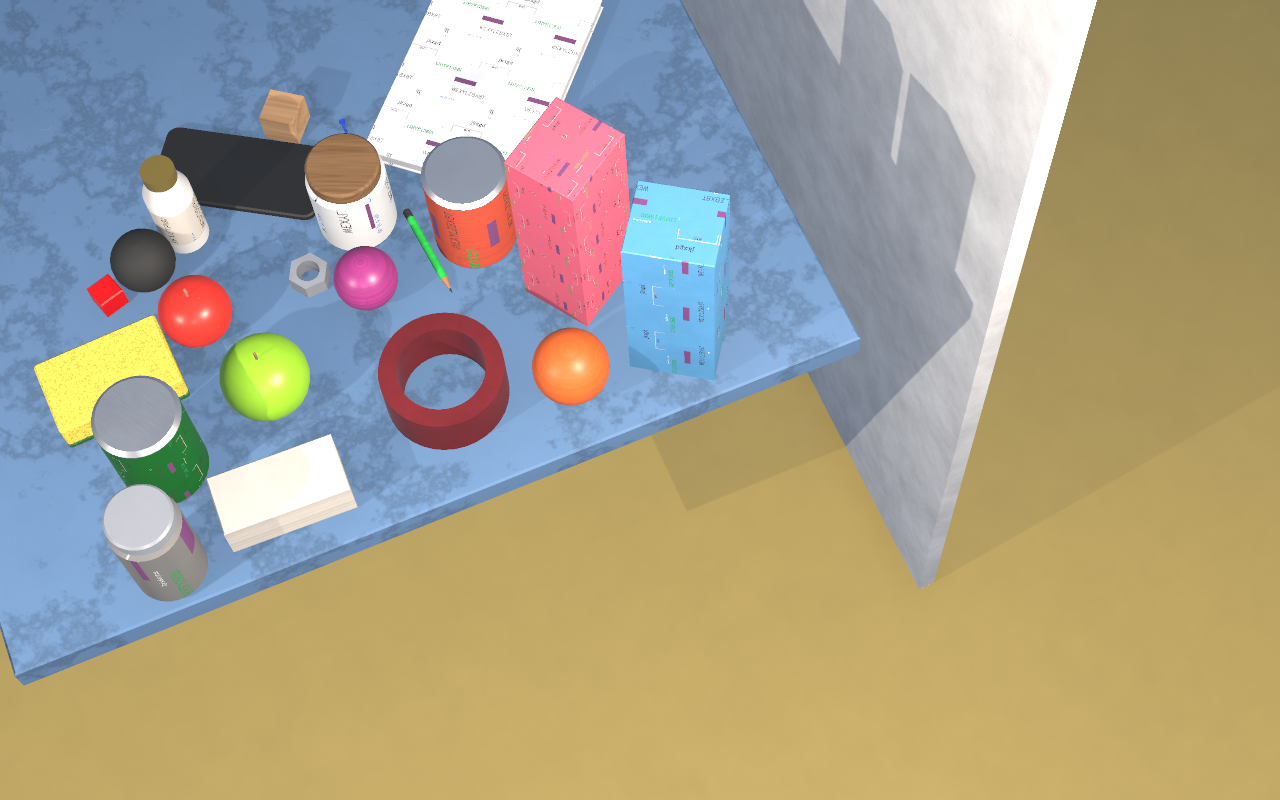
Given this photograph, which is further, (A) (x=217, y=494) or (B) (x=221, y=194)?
(B) (x=221, y=194)

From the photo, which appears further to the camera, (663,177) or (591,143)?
(663,177)

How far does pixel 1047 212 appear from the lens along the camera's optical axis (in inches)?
106.91

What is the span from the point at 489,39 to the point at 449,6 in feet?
0.180

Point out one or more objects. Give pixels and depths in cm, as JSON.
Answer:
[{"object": "ball", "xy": [570, 366], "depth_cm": 172.8}, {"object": "box", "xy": [570, 209], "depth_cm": 163.5}]

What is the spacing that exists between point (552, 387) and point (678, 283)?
0.541 feet

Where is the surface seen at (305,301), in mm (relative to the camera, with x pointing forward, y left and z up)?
(1835, 298, 88)

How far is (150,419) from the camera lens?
1668 mm

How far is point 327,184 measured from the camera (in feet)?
5.819

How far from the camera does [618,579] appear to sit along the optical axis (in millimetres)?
2516

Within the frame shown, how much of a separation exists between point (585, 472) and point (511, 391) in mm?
794

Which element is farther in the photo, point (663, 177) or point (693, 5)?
point (693, 5)

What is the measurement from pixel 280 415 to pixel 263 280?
15.5cm

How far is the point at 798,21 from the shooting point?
207.6cm

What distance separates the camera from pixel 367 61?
194.3cm

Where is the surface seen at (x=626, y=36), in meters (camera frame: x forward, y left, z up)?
(1.946, 0.013, 0.343)

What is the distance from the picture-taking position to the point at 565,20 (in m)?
1.938

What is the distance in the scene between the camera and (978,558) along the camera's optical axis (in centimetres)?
251.2
